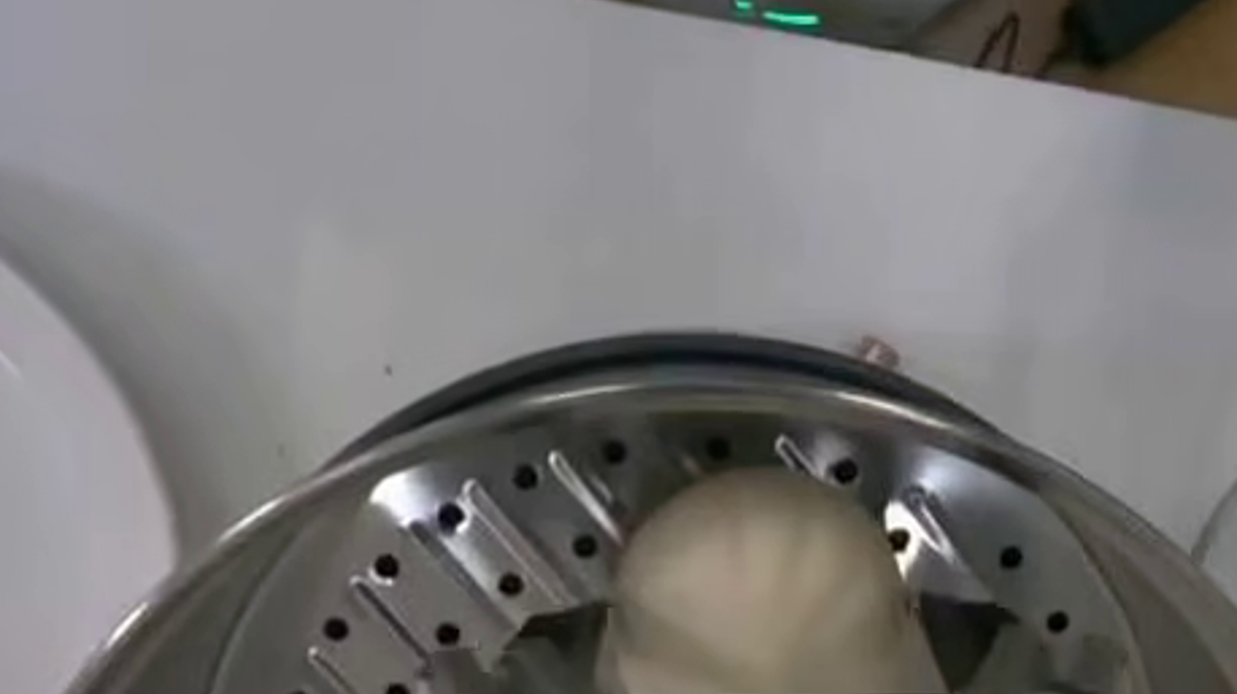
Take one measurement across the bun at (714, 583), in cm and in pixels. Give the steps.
True size: about 7.6 cm
Edges: (616, 585), (897, 580)
Size in pixels = sqrt((897 - 616)^2 + (585 - 580)^2) = 281 px
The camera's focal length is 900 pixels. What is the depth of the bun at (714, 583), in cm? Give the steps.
Depth = focal length * true size / size in pixels = 900 * 7.6 / 281 = 24.3 cm
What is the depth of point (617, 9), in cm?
35.5
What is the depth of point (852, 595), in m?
0.24
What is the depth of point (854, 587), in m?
0.24
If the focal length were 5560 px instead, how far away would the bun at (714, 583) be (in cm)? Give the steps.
Depth = focal length * true size / size in pixels = 5560 * 7.6 / 281 = 150.4 cm
